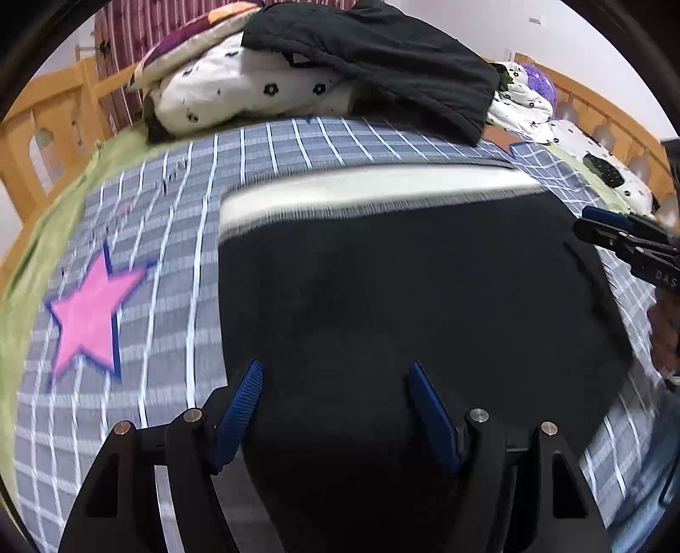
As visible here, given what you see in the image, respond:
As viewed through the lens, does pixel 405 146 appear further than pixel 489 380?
Yes

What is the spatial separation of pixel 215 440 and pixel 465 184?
0.235 meters

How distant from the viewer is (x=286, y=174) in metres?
0.180

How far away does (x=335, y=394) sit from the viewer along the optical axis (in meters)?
0.112

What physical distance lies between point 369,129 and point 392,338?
1.290 ft

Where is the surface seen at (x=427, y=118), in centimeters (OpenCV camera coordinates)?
(16.6, -31.9, 37.3)

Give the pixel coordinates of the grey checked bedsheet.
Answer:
(179, 238)

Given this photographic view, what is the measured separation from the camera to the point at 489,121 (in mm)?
538

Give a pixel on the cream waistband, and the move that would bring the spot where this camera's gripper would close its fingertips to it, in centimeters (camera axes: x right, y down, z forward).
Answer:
(375, 188), offset (3.0, -11.3, 4.9)

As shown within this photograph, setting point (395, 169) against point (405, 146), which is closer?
point (395, 169)

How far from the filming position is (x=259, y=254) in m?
0.155

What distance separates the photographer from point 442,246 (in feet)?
0.526

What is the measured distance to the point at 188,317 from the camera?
17.4 centimetres

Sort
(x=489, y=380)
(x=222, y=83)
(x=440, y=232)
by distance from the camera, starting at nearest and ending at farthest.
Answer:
(x=489, y=380), (x=440, y=232), (x=222, y=83)

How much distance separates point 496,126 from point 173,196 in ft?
2.278

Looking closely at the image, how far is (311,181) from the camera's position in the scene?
0.581ft

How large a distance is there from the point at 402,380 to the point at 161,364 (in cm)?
15.9

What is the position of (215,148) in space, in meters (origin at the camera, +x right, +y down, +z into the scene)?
(-0.185, -0.226, 0.326)

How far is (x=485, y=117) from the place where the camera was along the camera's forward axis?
36.1cm
